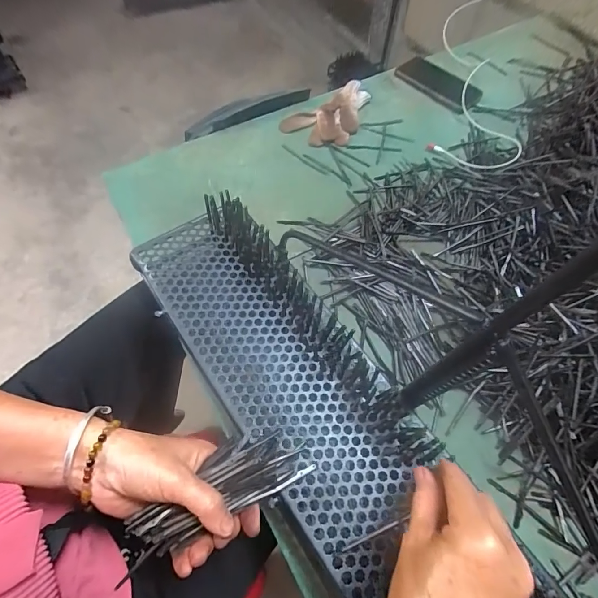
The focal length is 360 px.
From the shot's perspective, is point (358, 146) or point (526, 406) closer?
point (526, 406)

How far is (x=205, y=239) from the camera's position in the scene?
42.5 centimetres

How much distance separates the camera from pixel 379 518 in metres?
0.295

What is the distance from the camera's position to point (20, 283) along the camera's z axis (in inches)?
46.94

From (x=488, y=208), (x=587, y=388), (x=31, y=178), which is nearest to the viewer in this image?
(x=587, y=388)

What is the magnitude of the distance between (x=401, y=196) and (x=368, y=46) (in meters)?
1.154

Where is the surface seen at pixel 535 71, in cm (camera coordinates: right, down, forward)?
(48.7, -46.9, 74.0)

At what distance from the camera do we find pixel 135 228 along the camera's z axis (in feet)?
1.724

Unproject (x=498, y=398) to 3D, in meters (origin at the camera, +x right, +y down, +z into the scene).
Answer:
(0.227, 0.113, 0.408)

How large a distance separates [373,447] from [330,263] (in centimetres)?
25.8

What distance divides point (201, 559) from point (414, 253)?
43.7 cm

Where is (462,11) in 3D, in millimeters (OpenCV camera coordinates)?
(438, -768, 960)

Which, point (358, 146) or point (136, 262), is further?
point (358, 146)

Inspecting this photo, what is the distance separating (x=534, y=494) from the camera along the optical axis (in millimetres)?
381

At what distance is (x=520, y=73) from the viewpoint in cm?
73.9

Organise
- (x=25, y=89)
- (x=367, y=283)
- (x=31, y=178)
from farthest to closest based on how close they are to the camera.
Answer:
(x=25, y=89) > (x=31, y=178) > (x=367, y=283)

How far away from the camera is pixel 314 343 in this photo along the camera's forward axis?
0.365 meters

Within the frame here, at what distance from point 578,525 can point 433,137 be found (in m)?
0.576

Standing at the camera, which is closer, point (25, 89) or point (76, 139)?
point (76, 139)

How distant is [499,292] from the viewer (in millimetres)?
464

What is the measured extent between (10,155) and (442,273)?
1787 millimetres

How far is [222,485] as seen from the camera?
0.280 metres

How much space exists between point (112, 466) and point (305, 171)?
0.492m
